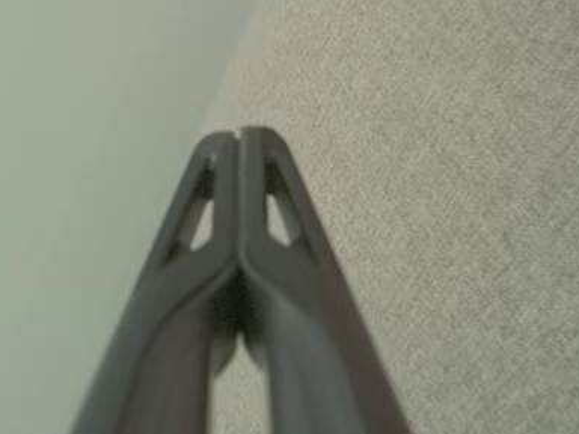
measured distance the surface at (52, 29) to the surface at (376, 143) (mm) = 550
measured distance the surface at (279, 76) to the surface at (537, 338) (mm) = 196
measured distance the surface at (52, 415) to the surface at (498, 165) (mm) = 965
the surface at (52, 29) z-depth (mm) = 708
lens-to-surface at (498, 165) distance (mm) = 203
